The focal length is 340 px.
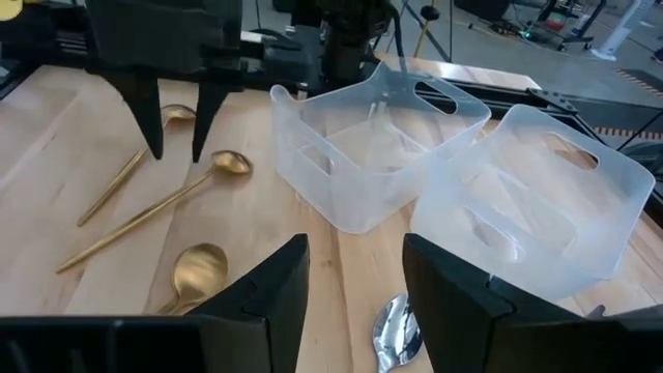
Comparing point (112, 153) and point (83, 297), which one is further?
point (112, 153)

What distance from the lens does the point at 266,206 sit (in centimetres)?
30.2

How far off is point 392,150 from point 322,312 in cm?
21.7

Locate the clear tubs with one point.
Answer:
(373,146)

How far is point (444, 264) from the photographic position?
8.2 cm

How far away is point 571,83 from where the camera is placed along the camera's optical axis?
9.891ft

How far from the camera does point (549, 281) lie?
22.8 centimetres

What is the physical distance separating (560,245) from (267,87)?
377 mm

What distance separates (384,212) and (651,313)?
198 millimetres

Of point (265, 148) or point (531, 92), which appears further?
point (531, 92)

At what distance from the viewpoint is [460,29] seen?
3546 millimetres

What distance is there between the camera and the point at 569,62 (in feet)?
11.23

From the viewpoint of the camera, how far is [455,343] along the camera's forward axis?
0.242 feet

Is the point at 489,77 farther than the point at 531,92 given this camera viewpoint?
Yes

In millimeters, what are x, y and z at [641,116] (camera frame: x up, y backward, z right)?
(597, -2756, 2593)

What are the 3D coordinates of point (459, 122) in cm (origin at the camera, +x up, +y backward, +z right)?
(9.2, -47.0, 18.3)

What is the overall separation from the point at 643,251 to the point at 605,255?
169mm

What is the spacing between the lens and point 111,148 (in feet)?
1.04
